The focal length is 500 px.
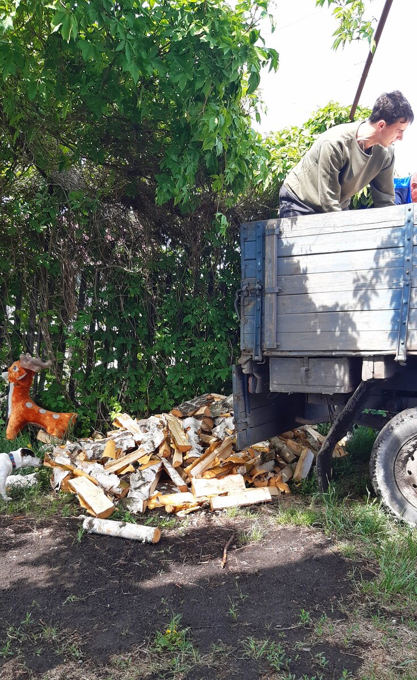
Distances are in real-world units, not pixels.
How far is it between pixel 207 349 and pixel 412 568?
329cm

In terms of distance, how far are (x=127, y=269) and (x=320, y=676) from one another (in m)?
4.43

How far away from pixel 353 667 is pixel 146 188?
4.74 m

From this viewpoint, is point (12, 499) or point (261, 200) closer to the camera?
point (12, 499)

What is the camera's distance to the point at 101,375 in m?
5.86

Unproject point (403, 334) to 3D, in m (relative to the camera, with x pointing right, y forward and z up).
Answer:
(1.26, 3.22, 0.04)

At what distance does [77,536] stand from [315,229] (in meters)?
2.81

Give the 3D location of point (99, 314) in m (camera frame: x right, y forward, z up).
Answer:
(-1.26, 5.79, 0.30)

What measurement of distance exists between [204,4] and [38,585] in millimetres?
3952

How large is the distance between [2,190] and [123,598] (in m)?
4.37

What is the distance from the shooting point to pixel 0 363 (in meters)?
5.98

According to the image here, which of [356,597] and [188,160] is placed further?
[188,160]

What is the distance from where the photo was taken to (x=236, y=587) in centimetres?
293

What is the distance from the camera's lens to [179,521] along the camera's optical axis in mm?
3908

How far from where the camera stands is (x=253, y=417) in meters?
4.11

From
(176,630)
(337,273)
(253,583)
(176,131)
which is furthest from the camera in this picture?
(176,131)

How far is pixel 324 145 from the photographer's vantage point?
3.80m

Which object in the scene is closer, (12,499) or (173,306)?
(12,499)

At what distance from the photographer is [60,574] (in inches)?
123

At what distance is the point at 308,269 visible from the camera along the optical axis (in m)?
3.61

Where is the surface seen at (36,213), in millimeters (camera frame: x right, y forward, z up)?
(-1933, 5621, 1420)

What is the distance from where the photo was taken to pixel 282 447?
4.80 m

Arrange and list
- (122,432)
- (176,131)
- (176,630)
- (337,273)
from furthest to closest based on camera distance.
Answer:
(122,432)
(176,131)
(337,273)
(176,630)
